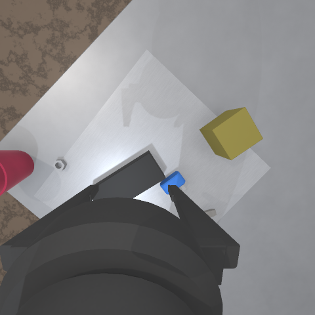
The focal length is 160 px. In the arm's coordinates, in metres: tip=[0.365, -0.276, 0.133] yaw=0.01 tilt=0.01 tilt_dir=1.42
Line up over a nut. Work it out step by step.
Nut: pixel (56, 165)
Spot straight below the gripper: (137, 164)
Offset right in the image ~ -0.154 m
Offset up in the image ~ -0.010 m
Image right, in the arm's axes = (cos(yaw), sin(yaw)) = (cos(0.01), sin(0.01)) = (1.000, 0.010)
Image up, in the arm's axes = (-sin(yaw), cos(yaw)) = (-0.010, 1.000)
Move = offset right * image right + offset up * image up = -0.154 * (1.000, 0.010) + (-0.010) * (-0.010, 1.000) = (-0.154, -0.012) m
Goal = tip + move = (0.365, -0.276) + (-0.154, -0.012) = (0.211, -0.288) m
Length of the move = sqrt((-0.154)**2 + (-0.012)**2) = 0.154 m
Already lined up (within 0.02 m)? 0.154 >= 0.02, so no
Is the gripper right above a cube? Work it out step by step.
Cube: pixel (232, 133)
Spot straight below the gripper: (137, 164)
Offset right in the image ~ 0.148 m
Offset up in the image ~ 0.057 m
Image right, in the arm's axes = (cos(yaw), sin(yaw)) = (cos(0.01), sin(0.01)) = (1.000, 0.010)
Image up, in the arm's axes = (-sin(yaw), cos(yaw)) = (-0.010, 1.000)
Move = offset right * image right + offset up * image up = 0.148 * (1.000, 0.010) + 0.057 * (-0.010, 1.000) = (0.147, 0.058) m
Goal = tip + move = (0.365, -0.276) + (0.147, 0.058) = (0.512, -0.218) m
Length of the move = sqrt(0.147**2 + 0.058**2) = 0.158 m
Lined up (within 0.02 m)? 0.158 >= 0.02, so no
